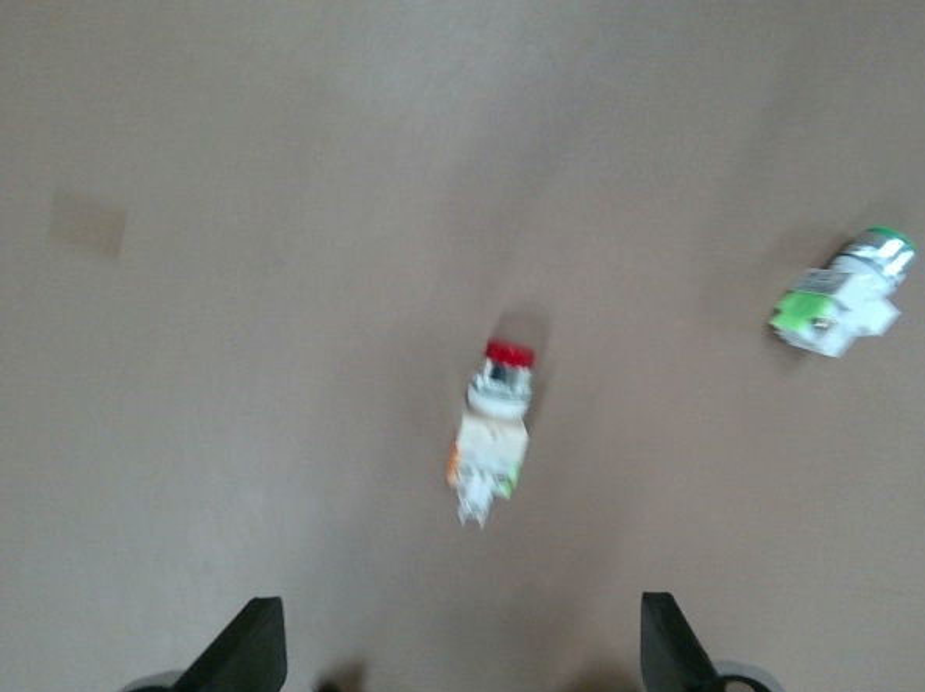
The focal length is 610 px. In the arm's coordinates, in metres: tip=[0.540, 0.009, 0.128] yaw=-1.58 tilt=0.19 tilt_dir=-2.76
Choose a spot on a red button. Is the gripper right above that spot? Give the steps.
Red button: pixel (493, 427)
Where the gripper would land: (463, 456)
Error right in the picture ≈ 0.014 m
Error up in the picture ≈ 0.012 m
Picture right, in the arm's axes = (cos(yaw), sin(yaw)) = (cos(-1.58), sin(-1.58)) = (-0.009, -1.000)
Picture up, in the arm's axes = (-sin(yaw), cos(yaw)) = (1.000, -0.009)
Move = error right × picture right + error up × picture up = 0.014 × (-0.009, -1.000) + 0.012 × (1.000, -0.009) = (0.012, -0.014) m
Target = tip + move = (0.540, 0.009) + (0.012, -0.014) = (0.552, -0.005) m
Distance to move = √(0.012² + (-0.014)²) = 0.018 m
Lined up (within 0.02 m)? 0.018 < 0.02, so yes
